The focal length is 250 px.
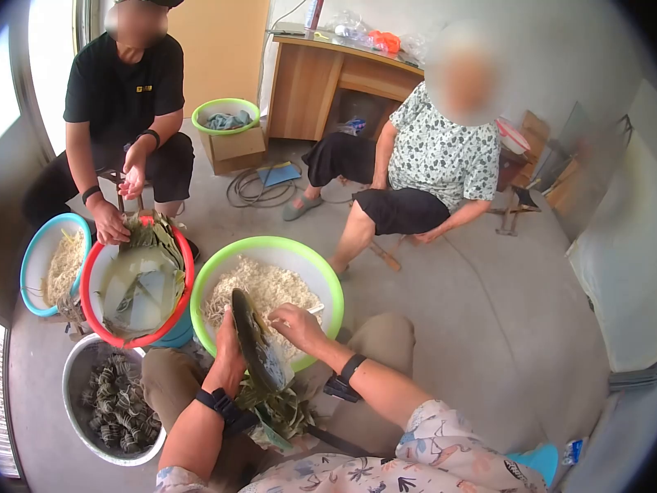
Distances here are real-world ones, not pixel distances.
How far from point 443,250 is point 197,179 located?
1.502 metres

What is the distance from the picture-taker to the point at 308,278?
72.2cm

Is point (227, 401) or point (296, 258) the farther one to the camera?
point (296, 258)

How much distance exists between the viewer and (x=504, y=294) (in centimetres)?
127.0

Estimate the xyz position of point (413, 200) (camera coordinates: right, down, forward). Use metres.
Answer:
(0.285, -0.153, 0.804)

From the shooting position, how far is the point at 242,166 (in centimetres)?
127.3

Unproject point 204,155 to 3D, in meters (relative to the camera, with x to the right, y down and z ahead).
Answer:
(-0.757, -0.559, 1.342)

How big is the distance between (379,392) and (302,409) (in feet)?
1.763

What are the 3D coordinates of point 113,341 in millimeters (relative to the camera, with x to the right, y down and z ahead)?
(-531, 235, 421)

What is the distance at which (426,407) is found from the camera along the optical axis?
31.5 centimetres

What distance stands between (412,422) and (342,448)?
0.180 m

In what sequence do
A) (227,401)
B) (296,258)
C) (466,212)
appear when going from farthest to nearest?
(466,212) → (296,258) → (227,401)

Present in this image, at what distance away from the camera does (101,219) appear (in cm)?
51.5

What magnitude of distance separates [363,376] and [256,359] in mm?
189

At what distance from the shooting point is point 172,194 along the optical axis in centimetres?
76.2

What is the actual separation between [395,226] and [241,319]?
579 millimetres

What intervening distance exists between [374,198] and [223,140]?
846 mm

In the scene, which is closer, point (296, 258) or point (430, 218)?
point (296, 258)

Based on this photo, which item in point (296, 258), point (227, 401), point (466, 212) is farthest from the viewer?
point (466, 212)

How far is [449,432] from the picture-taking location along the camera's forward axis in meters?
0.235

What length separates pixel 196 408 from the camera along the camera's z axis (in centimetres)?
29.5

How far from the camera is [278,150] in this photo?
1.413 meters
